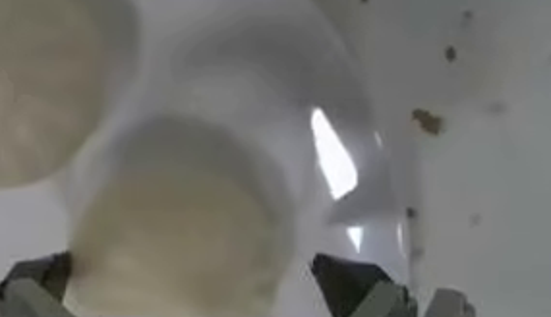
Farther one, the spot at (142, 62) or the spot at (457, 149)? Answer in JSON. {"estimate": "spot at (457, 149)"}
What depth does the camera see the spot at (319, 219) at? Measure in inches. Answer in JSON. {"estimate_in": 10.4}
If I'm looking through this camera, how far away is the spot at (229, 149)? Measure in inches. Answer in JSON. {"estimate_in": 10.0}
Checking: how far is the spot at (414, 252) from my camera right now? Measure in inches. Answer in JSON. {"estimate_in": 11.3}
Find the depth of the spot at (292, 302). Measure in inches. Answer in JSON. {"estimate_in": 11.1}
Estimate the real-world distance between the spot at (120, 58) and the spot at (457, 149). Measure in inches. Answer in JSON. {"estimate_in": 5.8}
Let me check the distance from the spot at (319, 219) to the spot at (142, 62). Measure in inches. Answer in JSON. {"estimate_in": 3.7}
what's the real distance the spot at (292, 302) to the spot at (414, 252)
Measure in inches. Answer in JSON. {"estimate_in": 2.2}
